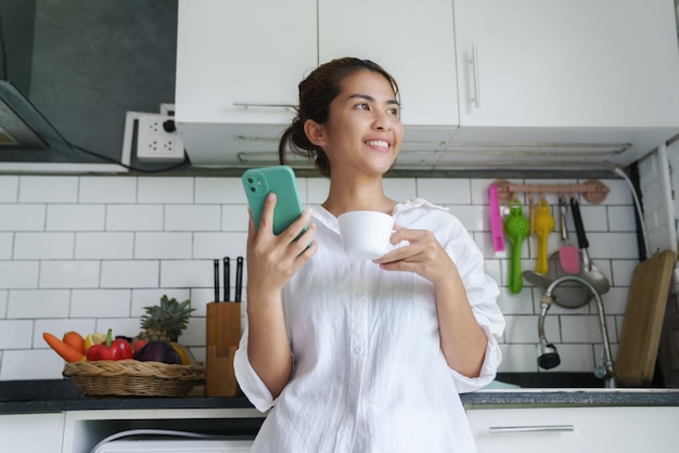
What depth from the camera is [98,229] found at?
2.24 metres

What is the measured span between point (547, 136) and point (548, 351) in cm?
66

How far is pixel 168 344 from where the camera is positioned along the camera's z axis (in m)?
1.80

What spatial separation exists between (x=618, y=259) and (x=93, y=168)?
5.83 ft

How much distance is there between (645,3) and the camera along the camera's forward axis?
2.13 meters

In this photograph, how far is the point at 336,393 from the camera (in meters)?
1.19

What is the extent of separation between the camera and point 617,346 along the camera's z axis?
2.28 m

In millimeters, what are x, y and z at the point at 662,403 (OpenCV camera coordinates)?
(753, 414, 1610)

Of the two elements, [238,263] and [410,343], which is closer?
[410,343]

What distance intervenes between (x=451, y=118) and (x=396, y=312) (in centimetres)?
95

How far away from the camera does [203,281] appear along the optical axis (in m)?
2.22

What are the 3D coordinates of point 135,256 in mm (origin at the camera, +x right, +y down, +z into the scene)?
(-661, 96, 2230)

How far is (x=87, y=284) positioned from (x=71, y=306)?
0.27ft

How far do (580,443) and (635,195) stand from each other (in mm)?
1066

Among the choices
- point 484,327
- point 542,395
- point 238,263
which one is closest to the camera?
point 484,327

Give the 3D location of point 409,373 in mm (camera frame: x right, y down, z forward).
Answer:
(121, 255, 1198)

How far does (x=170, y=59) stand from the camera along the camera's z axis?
2.39 m

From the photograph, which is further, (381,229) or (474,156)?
(474,156)

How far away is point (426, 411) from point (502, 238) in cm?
122

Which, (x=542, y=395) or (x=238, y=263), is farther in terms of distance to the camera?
(x=238, y=263)

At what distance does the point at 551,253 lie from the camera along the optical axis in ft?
7.67

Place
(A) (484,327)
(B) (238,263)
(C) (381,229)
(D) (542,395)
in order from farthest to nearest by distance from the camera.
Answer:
(B) (238,263)
(D) (542,395)
(A) (484,327)
(C) (381,229)

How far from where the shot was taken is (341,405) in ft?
3.88
